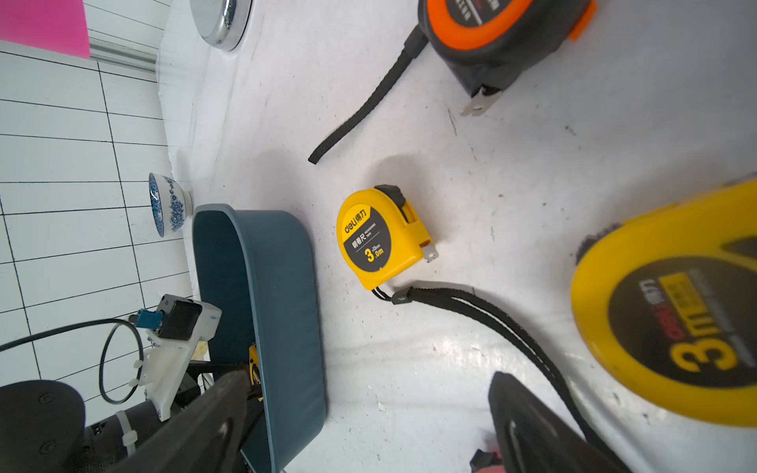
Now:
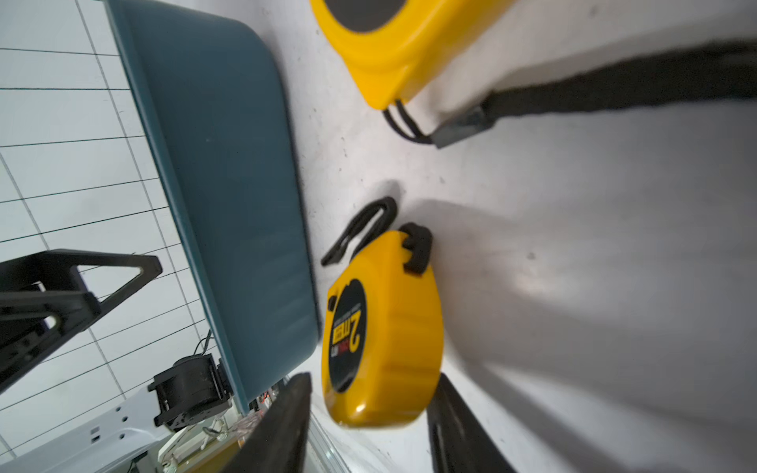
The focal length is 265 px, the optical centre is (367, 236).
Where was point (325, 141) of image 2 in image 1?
[335, 283]
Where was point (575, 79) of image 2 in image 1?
[433, 289]
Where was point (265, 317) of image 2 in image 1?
[291, 397]
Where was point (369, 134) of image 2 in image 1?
[361, 286]
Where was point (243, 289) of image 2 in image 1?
[281, 377]
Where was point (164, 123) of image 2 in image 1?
[254, 284]
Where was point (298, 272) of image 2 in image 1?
[311, 363]
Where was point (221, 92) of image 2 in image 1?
[279, 261]
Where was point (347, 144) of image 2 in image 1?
[349, 288]
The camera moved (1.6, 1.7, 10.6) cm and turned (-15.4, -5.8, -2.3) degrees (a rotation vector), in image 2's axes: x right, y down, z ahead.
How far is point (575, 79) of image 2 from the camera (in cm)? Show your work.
In image 1: (433, 289)
Lens distortion: small, but non-square pixels can throw off triangulation
Estimated depth ≈ 5.1 cm
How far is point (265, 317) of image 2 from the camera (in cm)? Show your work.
In image 1: (291, 397)
Lens distortion: small, but non-square pixels can throw off triangulation
Estimated depth ≈ 15.8 cm
